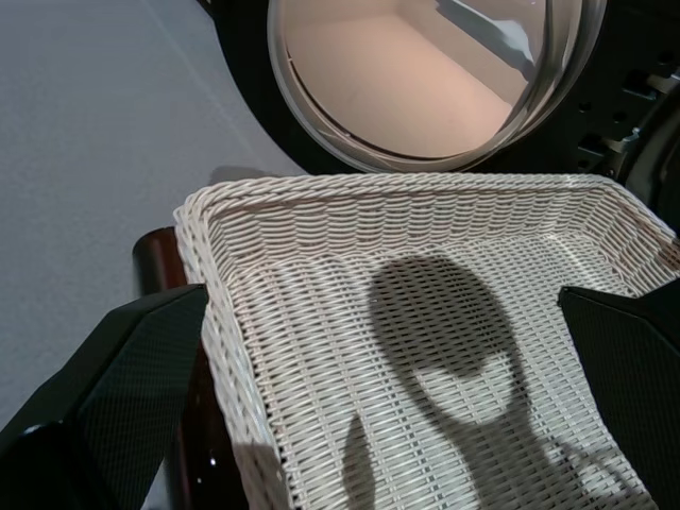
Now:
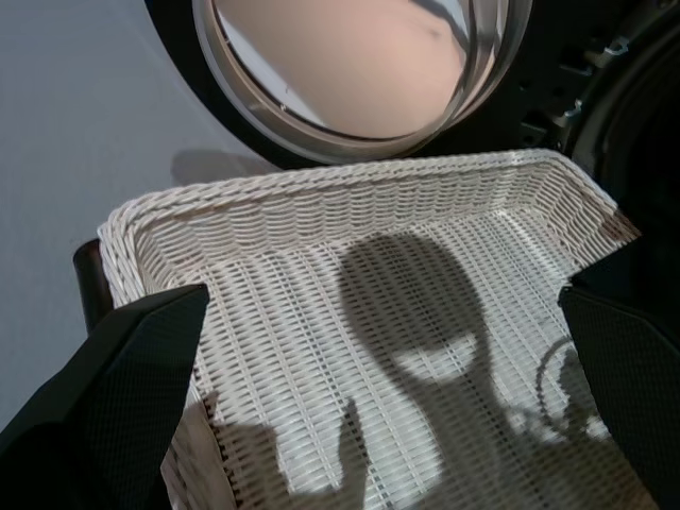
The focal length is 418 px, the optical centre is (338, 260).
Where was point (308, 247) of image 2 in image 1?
[365, 253]
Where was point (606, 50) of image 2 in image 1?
[672, 76]
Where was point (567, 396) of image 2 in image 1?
hidden
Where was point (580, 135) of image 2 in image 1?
[636, 162]
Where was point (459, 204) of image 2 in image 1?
[512, 224]
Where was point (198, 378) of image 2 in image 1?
[256, 373]
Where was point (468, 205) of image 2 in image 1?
[520, 225]
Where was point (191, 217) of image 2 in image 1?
[260, 210]
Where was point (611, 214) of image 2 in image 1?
[669, 242]
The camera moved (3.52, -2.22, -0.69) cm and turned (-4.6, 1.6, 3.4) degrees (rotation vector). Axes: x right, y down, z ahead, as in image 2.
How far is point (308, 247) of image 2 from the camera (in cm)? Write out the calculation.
Match in image 1: (365, 253)
Lens distortion: small
With the camera's turn undone = (365, 253) rotated by (4.6, -1.6, -3.4) degrees = (352, 218)
Parallax in x = 352 - 308 = 44 px
Pixels from centre = 352 - 338 = 14 px
Depth = (focal length * move right - pixels from centre * move ahead) / parallax = (418 * 3.52 - 14 * (-0.69)) / 44 = (1471.36 - (-9.66)) / 44 = 1481.02 / 44 = 33.7 cm
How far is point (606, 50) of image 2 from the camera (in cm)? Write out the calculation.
Match in image 1: (672, 76)
Lens distortion: small
With the camera's turn undone = (672, 76) rotated by (4.6, -1.6, -3.4) degrees = (654, 19)
Parallax in x = 654 - 606 = 48 px
Pixels from centre = 654 - 338 = 316 px
Depth = (focal length * move right - pixels from centre * move ahead) / parallax = (418 * 3.52 - 316 * (-0.69)) / 48 = (1471.36 - (-218.04)) / 48 = 1689.4 / 48 = 35.2 cm
